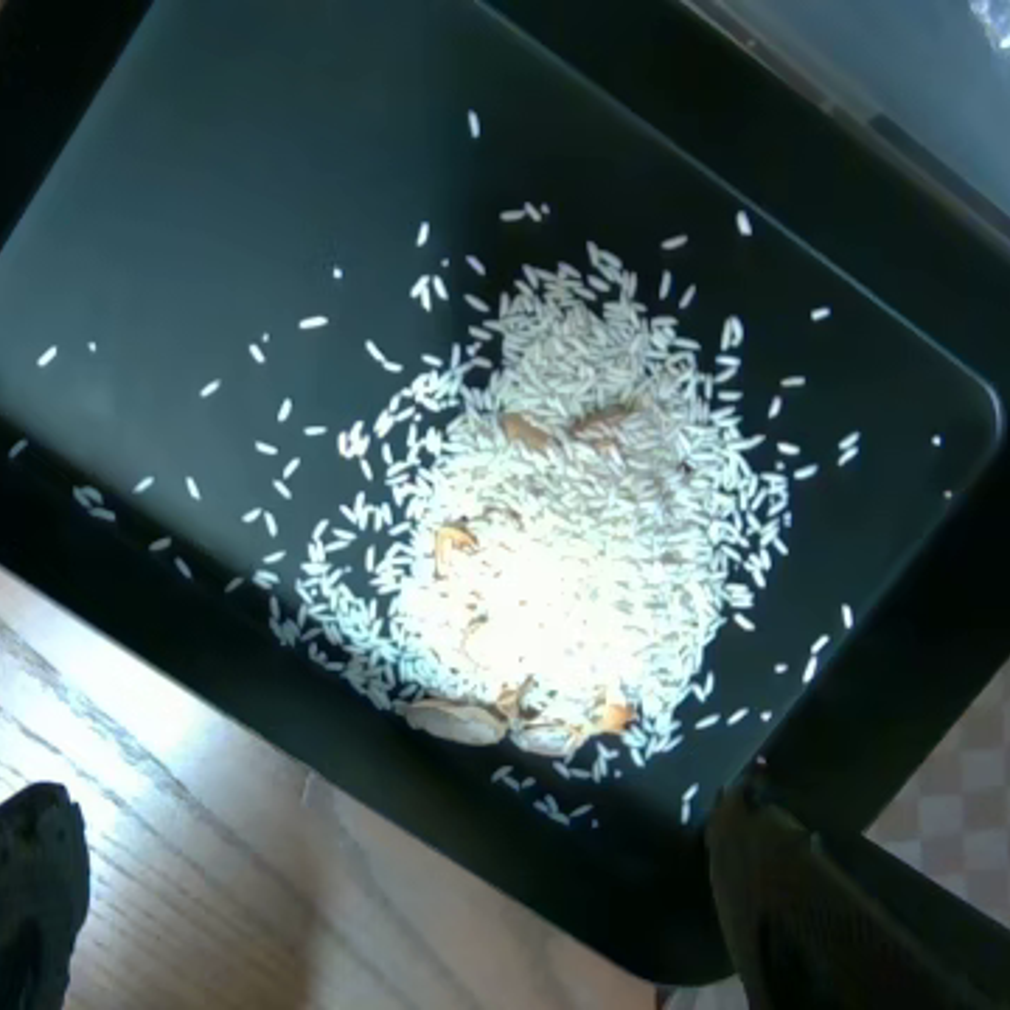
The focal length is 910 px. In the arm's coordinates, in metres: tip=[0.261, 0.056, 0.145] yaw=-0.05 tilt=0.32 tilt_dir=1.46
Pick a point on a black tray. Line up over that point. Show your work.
Black tray: at (133, 237)
Where the gripper would land: (375, 555)
Gap right in the image ~ -0.063 m
Gap up in the image ~ 0.084 m
Image right, in the arm's axes = (cos(yaw), sin(yaw)) = (cos(-0.05), sin(-0.05)) = (0.999, -0.050)
Image up, in the arm's axes = (-sin(yaw), cos(yaw)) = (0.050, 0.999)
Move = gap right * image right + gap up * image up = -0.063 * (0.999, -0.050) + 0.084 * (0.050, 0.999) = (-0.059, 0.087) m
New position = tip + move = (0.261, 0.056) + (-0.059, 0.087) = (0.202, 0.143) m
Distance to move = sqrt((-0.059)**2 + 0.087**2) = 0.105 m
Lined up to begin with (within 0.02 m)? 0.105 >= 0.02, so no
